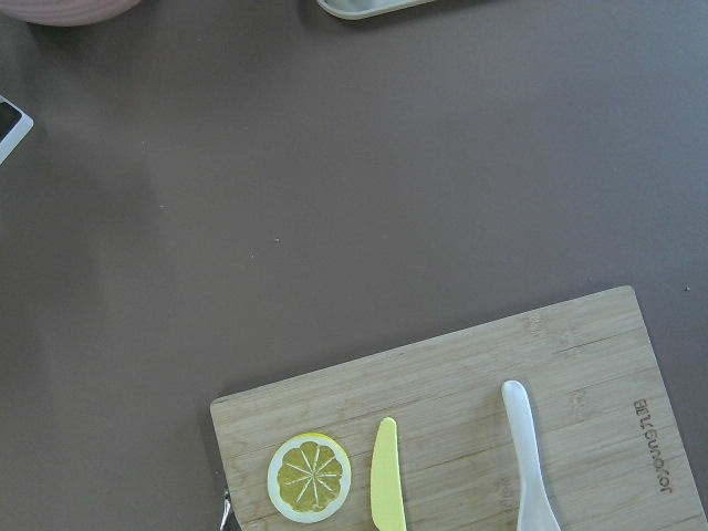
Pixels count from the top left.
Between the point at (x=599, y=135) and the point at (x=132, y=466), the one closer to the camera is the point at (x=132, y=466).
Looking through the camera, the point at (x=553, y=110) is about 43.1 cm away.
The point at (x=500, y=28) is at a depth of 43.7 cm.
